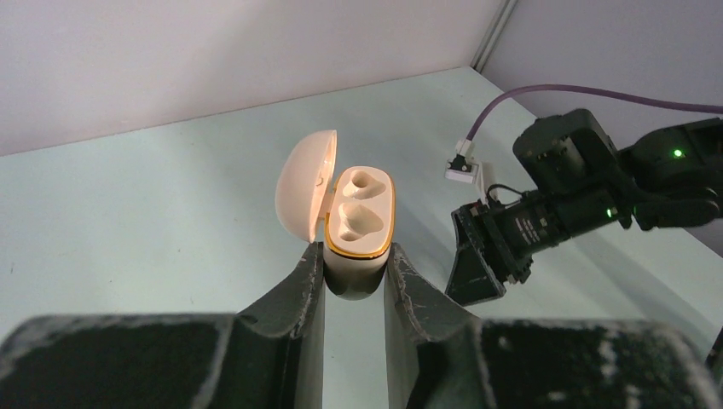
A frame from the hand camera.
camera-nearest of the spot at (627,166) and the charging case seen at (361,217):
the charging case seen at (361,217)
the spot at (205,246) distance from lens:
43.6 cm
more distant: the spot at (592,47) or the spot at (654,219):
the spot at (592,47)
camera-to-spot at (439,326) distance:
7.6 cm
the spot at (529,382) camera range:
3.3 cm
